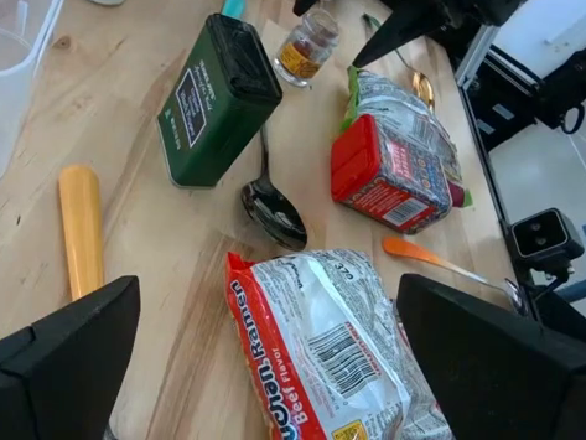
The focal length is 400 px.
The fingertips would draw even with the red smoked-paprika tin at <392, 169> after a forward move of 0.19 m.
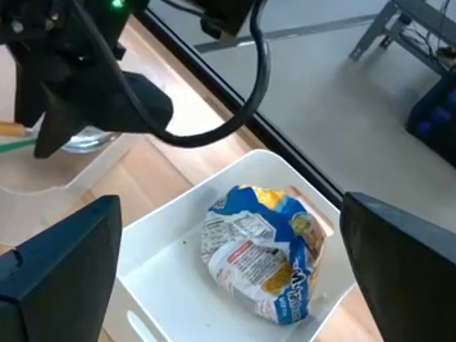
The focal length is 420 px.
The fingertips would draw even with the white tub at <178, 310> after a forward move of 0.17 m.
